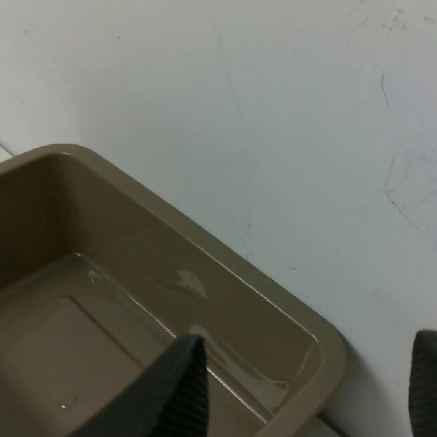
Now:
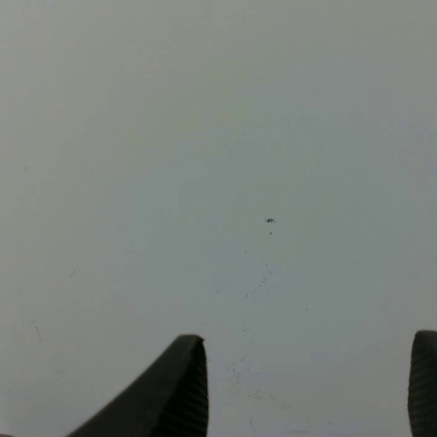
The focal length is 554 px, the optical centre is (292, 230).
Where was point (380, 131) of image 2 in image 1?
out of view
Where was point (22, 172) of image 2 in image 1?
out of view
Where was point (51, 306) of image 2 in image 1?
out of view
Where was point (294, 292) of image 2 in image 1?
out of view
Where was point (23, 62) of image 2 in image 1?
out of view
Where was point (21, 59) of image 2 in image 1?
out of view
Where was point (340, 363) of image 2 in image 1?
out of view
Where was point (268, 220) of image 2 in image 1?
out of view
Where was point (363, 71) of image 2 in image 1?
out of view
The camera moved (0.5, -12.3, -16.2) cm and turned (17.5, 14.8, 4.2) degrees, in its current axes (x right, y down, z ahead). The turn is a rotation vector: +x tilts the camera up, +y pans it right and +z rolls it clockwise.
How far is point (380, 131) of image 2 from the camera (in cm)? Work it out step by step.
In image 1: out of view, so can't triangulate
Depth ≈ 28.3 cm
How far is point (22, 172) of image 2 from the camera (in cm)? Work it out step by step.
In image 1: out of view, so can't triangulate
Depth ≈ 41.9 cm
